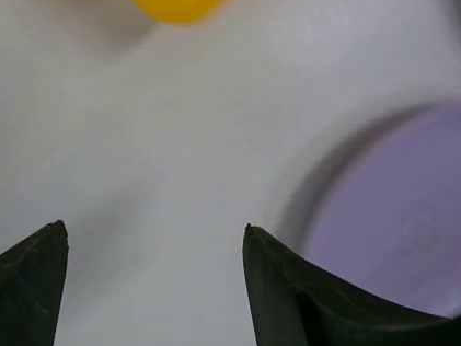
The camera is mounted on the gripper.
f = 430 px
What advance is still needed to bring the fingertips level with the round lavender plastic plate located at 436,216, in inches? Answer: Still 3.6 inches.
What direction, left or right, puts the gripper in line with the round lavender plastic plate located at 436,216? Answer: From what I can see, right.
